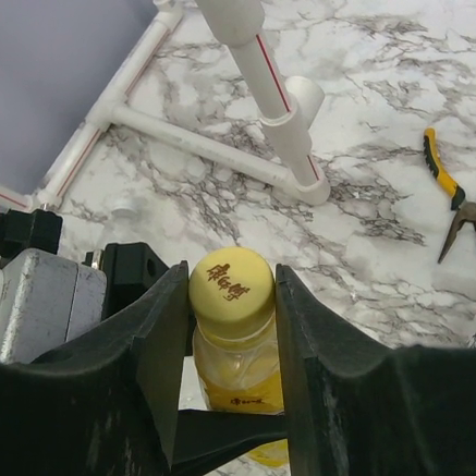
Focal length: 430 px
**Question:** If both were identical tools, which would look larger to this wrist camera, the pliers at (470, 211) or the yellow bottle at (232, 283)?
**Answer:** the yellow bottle

**Question:** Suppose someone stood far beyond both objects, looking straight back toward the camera. Which would be nearer to them, the yellow bottle at (232, 283) or the pliers at (470, 211)?
**Answer:** the pliers

**Question:** If the wrist camera rolled 180 degrees about its lens axis, on which side of the pliers at (470, 211) would the yellow bottle at (232, 283) appear, left or right?
**Answer:** right

**Question:** If one person said the yellow bottle at (232, 283) is left of the pliers at (470, 211) and another said the pliers at (470, 211) is left of the yellow bottle at (232, 283), which claim would be wrong, the first claim or the second claim?
**Answer:** the second claim

